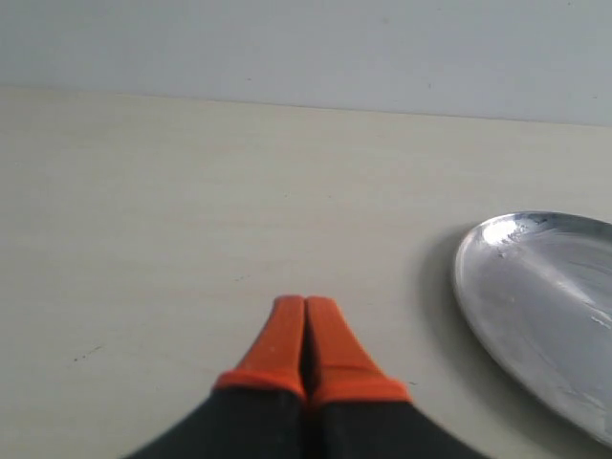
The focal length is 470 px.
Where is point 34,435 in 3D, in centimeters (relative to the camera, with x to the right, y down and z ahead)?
(-14.6, 12.3, 25.8)

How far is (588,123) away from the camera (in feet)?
2.31

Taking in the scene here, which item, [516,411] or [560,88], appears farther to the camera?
[560,88]

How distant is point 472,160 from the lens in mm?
575

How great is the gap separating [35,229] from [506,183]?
476 mm

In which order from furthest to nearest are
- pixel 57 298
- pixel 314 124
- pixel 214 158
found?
pixel 314 124 > pixel 214 158 > pixel 57 298

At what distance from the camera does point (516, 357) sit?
0.33 meters

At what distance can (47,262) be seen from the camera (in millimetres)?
365

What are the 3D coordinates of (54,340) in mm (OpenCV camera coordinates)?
(-162, 86, 308)

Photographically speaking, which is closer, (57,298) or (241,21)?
(57,298)

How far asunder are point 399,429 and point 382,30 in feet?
1.99

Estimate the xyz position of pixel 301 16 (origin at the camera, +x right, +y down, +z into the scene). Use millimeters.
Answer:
(-4, -239, 591)

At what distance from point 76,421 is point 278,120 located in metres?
0.43

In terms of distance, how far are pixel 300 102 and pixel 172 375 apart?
1.471 ft

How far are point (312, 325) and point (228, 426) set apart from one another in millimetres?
37

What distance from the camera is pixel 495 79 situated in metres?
0.66

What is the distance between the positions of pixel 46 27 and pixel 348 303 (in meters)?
0.51

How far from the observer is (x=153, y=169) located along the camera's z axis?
489 millimetres

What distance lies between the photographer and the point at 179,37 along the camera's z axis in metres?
0.60

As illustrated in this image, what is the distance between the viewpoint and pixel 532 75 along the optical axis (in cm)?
65.4

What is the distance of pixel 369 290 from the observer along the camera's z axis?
1.226ft

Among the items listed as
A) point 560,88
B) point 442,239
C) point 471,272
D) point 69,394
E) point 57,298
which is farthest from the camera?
point 560,88
